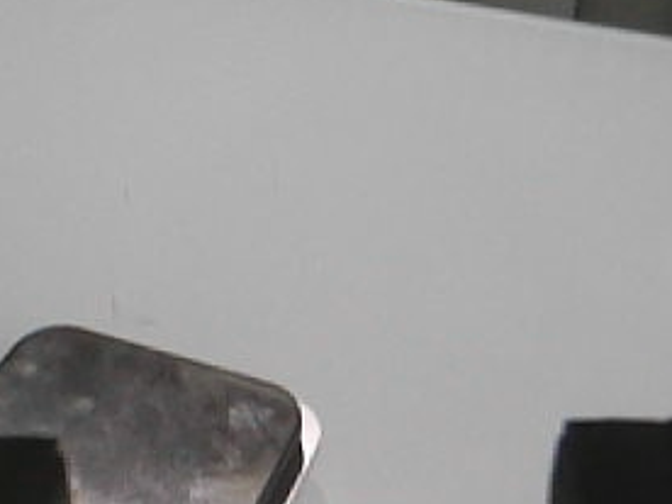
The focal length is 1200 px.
Of the two, the spot at (656,30) and the spot at (305,234), the one nearest the camera is the spot at (305,234).
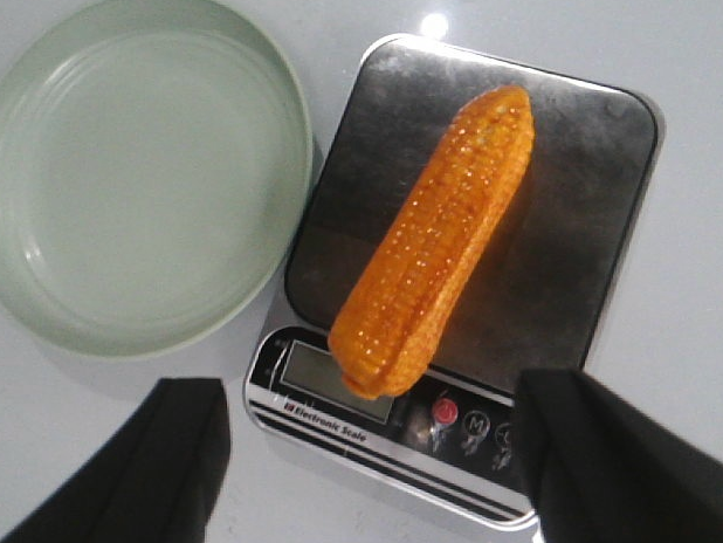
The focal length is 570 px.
Of the two, the spot at (489,448) and the corn at pixel (436,255), the one nearest the camera is the corn at pixel (436,255).
